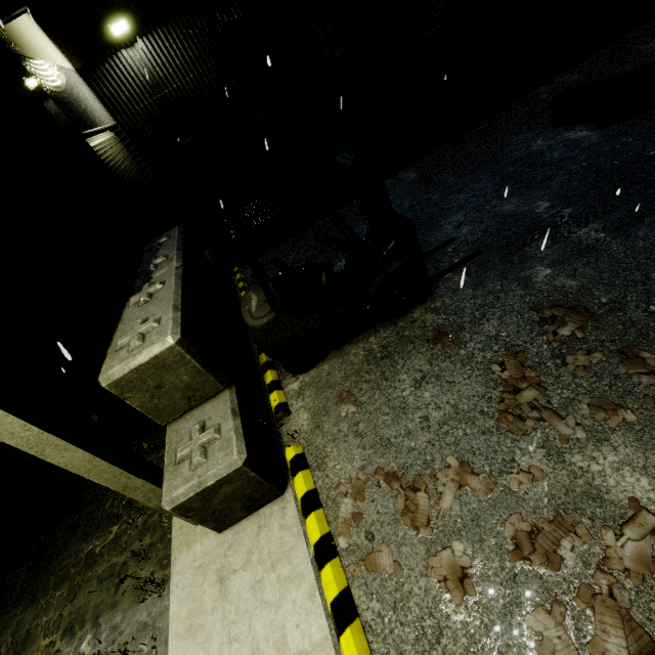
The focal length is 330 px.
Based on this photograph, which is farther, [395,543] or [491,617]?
[395,543]

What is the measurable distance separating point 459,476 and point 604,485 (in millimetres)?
1107

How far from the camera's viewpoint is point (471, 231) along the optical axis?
5605 millimetres

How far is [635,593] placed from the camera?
2219mm

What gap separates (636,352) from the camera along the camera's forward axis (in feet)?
10.6

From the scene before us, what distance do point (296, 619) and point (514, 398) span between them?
2970 mm

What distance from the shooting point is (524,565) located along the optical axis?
8.30 feet

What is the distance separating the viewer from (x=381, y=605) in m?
2.72

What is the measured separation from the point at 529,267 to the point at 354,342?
2.64 m

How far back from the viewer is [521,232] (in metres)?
5.08

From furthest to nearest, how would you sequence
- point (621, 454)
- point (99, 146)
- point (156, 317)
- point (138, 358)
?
1. point (99, 146)
2. point (156, 317)
3. point (138, 358)
4. point (621, 454)

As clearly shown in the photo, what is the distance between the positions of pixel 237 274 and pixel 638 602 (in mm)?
7766

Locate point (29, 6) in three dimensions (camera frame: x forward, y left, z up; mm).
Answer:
(5195, 4733, 5090)

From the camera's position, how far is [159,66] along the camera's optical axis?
1044cm

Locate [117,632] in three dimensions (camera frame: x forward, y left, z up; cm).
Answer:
(395, 253, -368)

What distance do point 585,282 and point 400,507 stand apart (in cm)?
346

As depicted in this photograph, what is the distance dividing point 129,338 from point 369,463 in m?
3.01

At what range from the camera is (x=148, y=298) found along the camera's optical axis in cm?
431

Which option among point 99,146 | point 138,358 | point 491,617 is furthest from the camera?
point 99,146

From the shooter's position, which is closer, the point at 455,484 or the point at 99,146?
the point at 455,484

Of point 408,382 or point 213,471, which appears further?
point 408,382

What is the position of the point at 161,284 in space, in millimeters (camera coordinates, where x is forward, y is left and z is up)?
(4469, 2269, 594)

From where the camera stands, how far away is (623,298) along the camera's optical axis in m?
3.68
